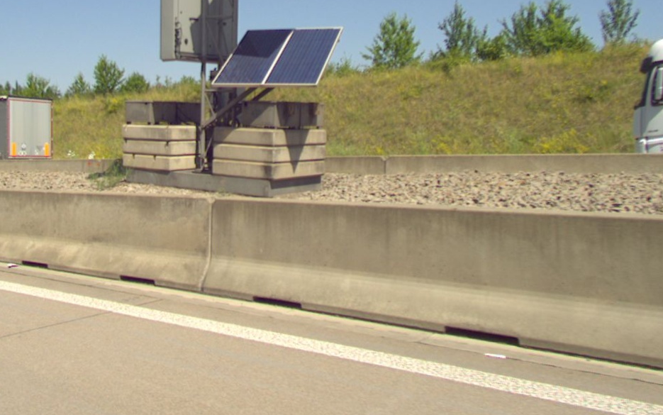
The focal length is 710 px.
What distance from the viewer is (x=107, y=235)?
856cm

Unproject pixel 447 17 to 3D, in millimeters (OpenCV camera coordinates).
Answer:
(6105, -9971, 39435)

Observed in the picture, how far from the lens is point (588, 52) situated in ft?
119

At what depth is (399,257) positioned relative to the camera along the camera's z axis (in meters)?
6.56

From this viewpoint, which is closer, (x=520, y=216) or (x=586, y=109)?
(x=520, y=216)

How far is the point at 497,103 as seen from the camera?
33.6 metres

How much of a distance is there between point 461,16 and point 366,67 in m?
6.01

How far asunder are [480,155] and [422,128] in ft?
80.5

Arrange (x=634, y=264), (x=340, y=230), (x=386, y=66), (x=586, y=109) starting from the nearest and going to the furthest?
(x=634, y=264)
(x=340, y=230)
(x=586, y=109)
(x=386, y=66)

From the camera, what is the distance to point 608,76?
3254 cm

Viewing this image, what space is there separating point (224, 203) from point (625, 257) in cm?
378

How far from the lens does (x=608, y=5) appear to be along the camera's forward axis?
37.6m

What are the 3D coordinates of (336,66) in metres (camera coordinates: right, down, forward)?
(0.27, -8.25, 43.00)

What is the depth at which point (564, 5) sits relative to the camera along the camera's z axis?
38763mm

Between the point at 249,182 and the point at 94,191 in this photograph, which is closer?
the point at 249,182

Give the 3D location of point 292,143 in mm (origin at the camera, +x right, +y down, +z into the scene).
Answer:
(-493, -775, 8901)

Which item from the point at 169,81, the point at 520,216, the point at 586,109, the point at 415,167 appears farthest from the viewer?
the point at 169,81

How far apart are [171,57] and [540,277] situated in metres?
5.50

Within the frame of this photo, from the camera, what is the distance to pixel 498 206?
7.43 metres

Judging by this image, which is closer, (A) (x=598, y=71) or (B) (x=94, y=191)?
(B) (x=94, y=191)

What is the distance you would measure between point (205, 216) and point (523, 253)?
335 centimetres

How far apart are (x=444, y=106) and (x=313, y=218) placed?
94.0ft

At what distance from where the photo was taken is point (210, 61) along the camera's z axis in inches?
398
